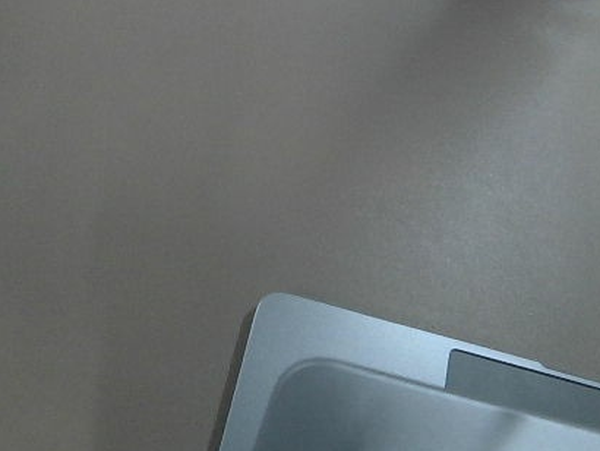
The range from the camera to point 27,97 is 0.31 metres.
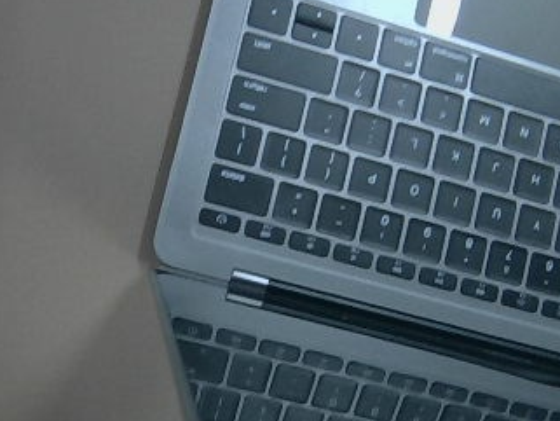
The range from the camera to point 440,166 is 0.35 metres.
